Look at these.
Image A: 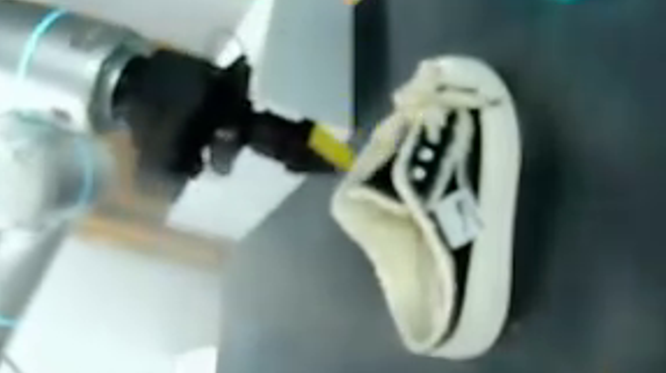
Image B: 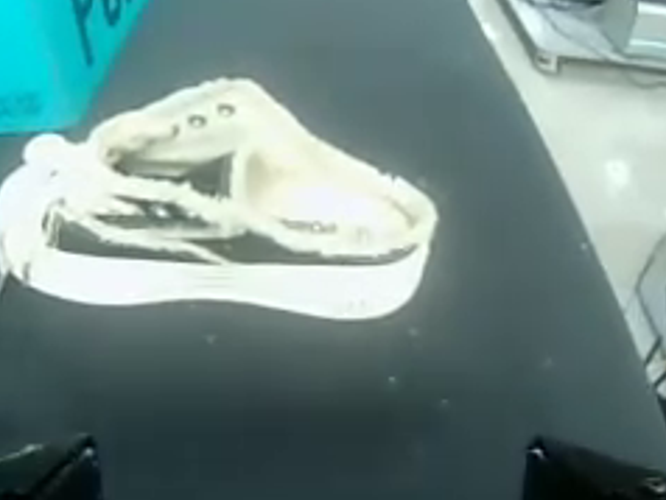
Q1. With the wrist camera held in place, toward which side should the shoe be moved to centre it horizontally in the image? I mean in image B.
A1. Right.

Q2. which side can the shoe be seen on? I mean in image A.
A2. Right.

